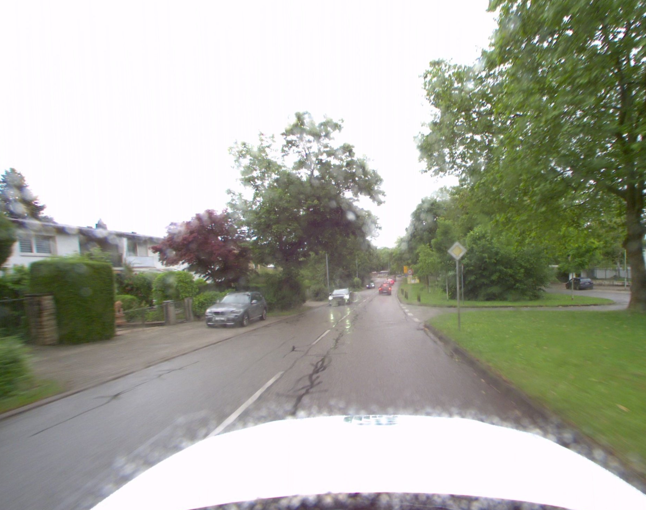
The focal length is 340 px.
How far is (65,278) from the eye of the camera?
1127 centimetres

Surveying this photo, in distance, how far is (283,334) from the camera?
11.9 meters

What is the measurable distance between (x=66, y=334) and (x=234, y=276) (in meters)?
12.2

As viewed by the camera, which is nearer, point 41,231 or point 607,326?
point 607,326

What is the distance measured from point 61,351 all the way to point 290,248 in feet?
59.3

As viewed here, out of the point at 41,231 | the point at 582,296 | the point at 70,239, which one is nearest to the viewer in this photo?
the point at 41,231

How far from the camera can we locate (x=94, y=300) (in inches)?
471

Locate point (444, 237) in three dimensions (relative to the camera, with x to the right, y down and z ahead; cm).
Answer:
(1010, -139, 2692)

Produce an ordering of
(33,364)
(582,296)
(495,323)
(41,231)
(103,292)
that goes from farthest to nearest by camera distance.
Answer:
(582,296)
(41,231)
(103,292)
(495,323)
(33,364)

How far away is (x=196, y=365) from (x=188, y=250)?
50.1 feet

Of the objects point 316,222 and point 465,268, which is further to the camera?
point 465,268

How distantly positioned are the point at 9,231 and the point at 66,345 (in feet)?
16.0

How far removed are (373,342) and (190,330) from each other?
29.6 ft

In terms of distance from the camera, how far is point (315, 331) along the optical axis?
1154 cm

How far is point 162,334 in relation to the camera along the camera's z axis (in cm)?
1356

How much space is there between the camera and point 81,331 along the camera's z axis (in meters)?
11.4

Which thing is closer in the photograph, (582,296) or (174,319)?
(174,319)

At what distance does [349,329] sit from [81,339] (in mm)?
8341

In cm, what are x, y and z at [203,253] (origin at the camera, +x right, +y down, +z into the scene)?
(-766, -1, 2352)

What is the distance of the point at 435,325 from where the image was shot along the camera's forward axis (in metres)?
10.8

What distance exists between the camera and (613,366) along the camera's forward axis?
4485 mm

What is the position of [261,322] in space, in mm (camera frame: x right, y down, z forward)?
(-2950, 3338, 16959)

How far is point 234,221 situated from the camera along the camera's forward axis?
2404cm
